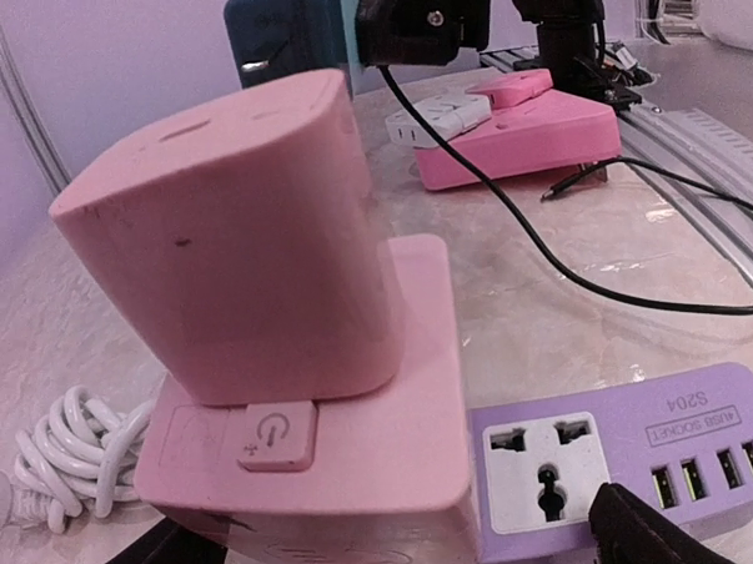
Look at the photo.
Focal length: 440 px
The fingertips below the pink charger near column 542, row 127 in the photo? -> yes
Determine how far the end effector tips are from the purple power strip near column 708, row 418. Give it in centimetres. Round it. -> roughly 9 centimeters
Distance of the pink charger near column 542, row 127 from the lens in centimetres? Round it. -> roughly 24 centimeters
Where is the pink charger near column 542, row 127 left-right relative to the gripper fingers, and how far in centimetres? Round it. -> right 9 centimeters
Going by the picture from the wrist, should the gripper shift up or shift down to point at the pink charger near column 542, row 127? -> up
